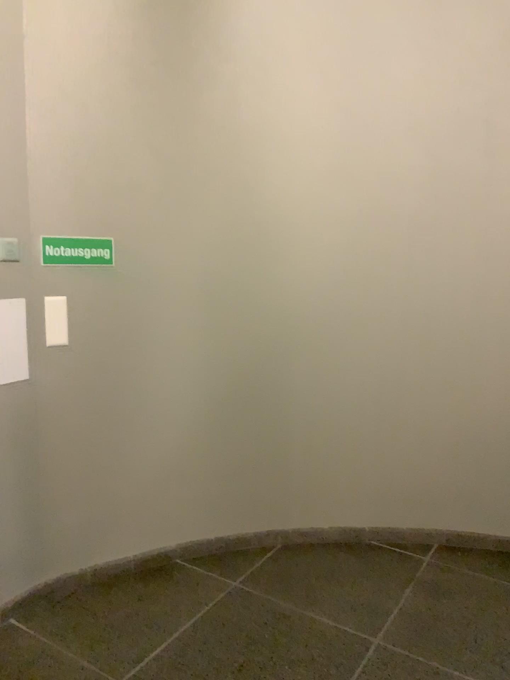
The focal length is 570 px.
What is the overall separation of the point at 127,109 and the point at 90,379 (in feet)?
3.83

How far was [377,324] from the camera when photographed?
2.86 meters

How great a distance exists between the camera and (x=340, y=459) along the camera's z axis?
295 cm

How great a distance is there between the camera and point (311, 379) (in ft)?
9.41

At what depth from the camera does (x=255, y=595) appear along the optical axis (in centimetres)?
247

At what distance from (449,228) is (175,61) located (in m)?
1.49

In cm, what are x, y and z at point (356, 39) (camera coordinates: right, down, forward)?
(48, -137, 264)

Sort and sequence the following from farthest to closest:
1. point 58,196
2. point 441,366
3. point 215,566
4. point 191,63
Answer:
point 441,366 > point 215,566 > point 191,63 > point 58,196

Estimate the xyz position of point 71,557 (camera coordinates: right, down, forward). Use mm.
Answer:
(-815, 1008, 2531)

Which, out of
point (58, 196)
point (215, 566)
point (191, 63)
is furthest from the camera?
point (215, 566)

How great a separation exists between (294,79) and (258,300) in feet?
3.41

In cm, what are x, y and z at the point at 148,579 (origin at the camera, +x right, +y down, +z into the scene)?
(-48, 112, 258)

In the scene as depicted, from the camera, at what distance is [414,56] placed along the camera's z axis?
105 inches

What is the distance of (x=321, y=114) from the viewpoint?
8.77 ft

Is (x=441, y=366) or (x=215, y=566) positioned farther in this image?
(x=441, y=366)

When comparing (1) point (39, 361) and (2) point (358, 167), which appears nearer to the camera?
(1) point (39, 361)

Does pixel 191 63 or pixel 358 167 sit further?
pixel 358 167

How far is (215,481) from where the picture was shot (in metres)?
2.82

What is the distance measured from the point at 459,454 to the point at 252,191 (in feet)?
5.60

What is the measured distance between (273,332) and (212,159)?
865 millimetres

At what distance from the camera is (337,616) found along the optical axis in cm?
236

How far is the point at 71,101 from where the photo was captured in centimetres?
226

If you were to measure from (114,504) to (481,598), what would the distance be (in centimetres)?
170
